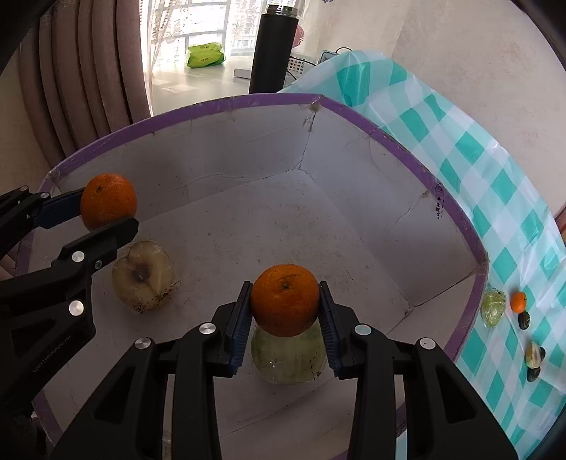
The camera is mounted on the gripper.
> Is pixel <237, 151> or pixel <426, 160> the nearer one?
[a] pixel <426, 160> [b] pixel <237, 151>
[b] pixel <237, 151>
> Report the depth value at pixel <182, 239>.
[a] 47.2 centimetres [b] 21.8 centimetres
[b] 21.8 centimetres
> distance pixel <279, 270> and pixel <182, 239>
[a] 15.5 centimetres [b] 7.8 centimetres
[a] 15.5 centimetres
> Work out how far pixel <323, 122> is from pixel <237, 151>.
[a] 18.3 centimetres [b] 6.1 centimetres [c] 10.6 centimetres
[c] 10.6 centimetres
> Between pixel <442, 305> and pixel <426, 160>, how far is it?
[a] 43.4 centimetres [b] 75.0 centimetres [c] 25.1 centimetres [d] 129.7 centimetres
[c] 25.1 centimetres
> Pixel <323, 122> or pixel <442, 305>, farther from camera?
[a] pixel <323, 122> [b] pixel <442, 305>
[a] pixel <323, 122>
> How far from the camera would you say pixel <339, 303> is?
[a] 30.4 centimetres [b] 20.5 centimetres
[b] 20.5 centimetres
